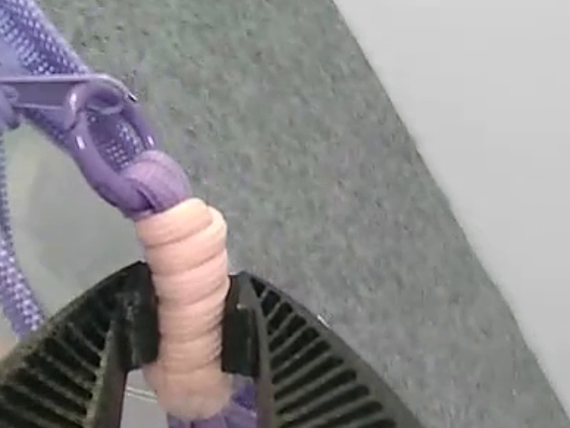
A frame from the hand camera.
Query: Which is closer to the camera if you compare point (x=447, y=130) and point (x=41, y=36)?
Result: point (x=41, y=36)
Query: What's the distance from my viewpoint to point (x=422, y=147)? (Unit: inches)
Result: ~21.7 in
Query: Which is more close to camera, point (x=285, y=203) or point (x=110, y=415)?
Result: point (x=110, y=415)
